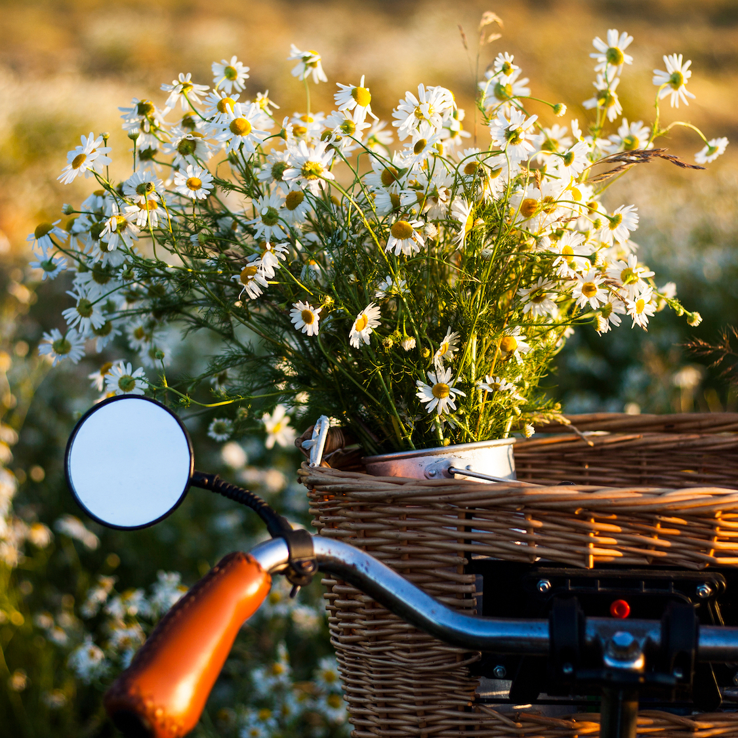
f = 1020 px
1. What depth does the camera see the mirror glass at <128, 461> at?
60.5 centimeters
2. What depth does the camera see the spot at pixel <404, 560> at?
62.8 centimeters
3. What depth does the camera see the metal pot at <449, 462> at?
67.7 centimeters
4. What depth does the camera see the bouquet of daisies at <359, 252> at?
69.3 centimeters
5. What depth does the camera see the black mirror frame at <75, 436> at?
60.9 centimeters
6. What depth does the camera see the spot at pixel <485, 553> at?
60.8 centimeters
